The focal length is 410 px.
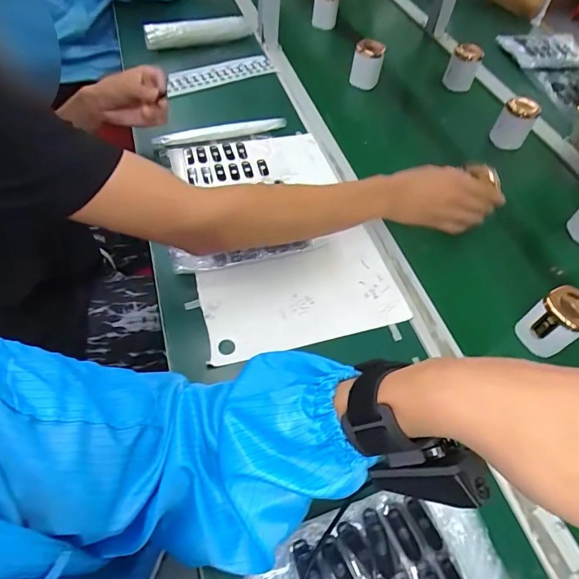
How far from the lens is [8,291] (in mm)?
616

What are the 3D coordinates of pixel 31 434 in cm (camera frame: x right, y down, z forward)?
(-14.3, 8.0, 22.7)

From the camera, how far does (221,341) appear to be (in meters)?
0.48

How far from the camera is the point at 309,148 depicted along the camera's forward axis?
71.1 centimetres

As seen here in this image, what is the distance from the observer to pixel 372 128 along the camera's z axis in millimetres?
965

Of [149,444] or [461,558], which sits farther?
[461,558]

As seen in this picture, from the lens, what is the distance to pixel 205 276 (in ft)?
1.72

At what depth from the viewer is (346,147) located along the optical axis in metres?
1.00

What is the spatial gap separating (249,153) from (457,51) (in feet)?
1.61

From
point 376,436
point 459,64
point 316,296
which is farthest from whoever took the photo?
point 459,64

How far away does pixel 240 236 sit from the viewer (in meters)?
0.46

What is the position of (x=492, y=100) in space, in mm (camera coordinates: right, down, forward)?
(435, -405, 877)

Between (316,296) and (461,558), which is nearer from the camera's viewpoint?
(461,558)

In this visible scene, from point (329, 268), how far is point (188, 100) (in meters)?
0.46

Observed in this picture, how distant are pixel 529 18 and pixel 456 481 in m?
1.41

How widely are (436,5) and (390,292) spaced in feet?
2.67

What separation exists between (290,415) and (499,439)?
11.8cm

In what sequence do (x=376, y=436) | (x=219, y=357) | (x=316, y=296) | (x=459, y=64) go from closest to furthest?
(x=376, y=436), (x=219, y=357), (x=316, y=296), (x=459, y=64)

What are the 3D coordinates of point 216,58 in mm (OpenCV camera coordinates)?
(-161, -509, 900)

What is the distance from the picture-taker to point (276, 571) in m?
0.33

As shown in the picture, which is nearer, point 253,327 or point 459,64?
point 253,327

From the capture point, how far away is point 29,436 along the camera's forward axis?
0.739 feet

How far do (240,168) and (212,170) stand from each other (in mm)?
46
